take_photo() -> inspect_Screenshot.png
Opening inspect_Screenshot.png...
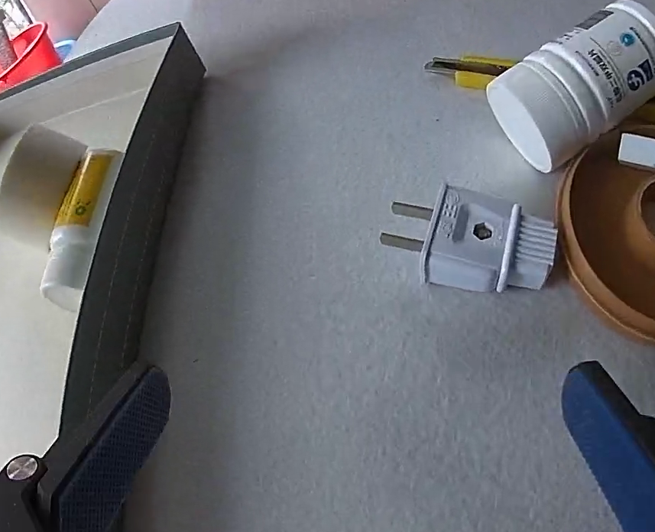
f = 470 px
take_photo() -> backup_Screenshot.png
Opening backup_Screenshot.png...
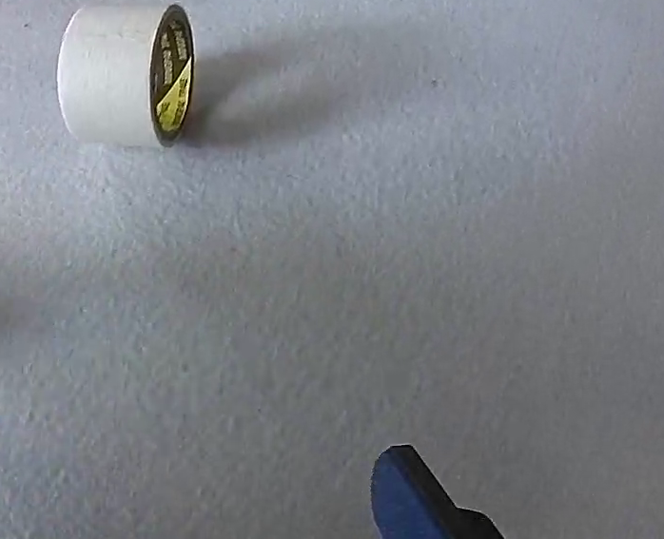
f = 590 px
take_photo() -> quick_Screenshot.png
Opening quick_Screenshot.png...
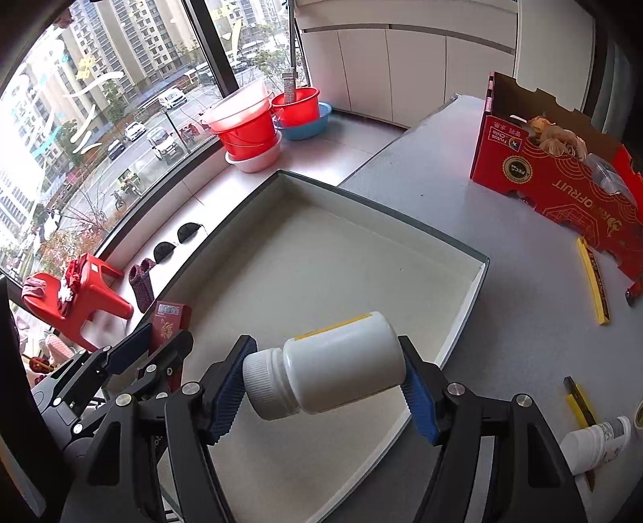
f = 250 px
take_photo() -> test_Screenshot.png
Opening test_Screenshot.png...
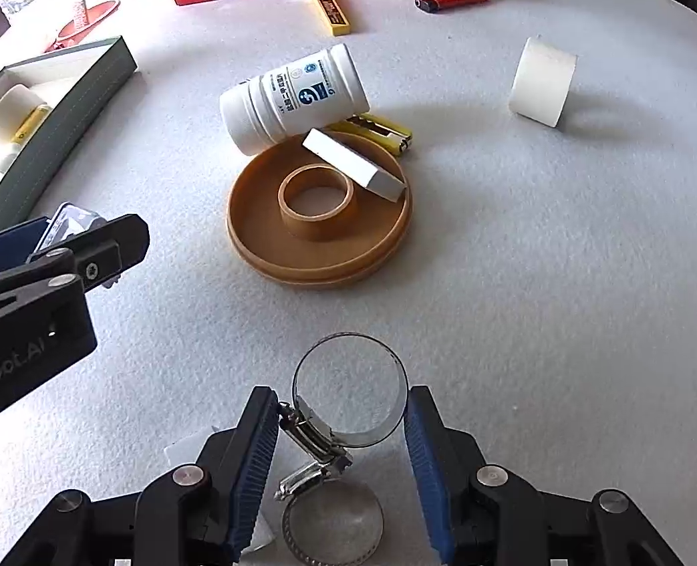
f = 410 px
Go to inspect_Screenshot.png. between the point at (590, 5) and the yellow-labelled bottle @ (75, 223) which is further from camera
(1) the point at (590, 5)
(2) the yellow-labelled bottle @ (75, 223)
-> (1) the point at (590, 5)
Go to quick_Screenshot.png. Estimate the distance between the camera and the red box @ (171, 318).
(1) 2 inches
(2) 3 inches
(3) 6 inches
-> (3) 6 inches
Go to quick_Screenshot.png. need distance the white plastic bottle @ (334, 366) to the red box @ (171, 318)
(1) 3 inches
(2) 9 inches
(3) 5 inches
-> (3) 5 inches
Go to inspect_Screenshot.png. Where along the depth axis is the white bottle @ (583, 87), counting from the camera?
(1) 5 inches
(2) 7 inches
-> (1) 5 inches
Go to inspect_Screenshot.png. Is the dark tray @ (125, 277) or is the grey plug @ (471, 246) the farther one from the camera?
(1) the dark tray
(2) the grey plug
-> (1) the dark tray
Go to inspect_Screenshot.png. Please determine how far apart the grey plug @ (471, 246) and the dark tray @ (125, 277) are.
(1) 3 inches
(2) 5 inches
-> (2) 5 inches
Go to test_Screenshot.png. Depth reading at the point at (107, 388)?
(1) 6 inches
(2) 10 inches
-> (1) 6 inches
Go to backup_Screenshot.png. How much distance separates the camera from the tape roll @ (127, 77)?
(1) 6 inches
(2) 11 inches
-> (1) 6 inches
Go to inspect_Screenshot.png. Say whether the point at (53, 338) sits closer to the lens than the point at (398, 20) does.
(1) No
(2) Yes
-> (2) Yes
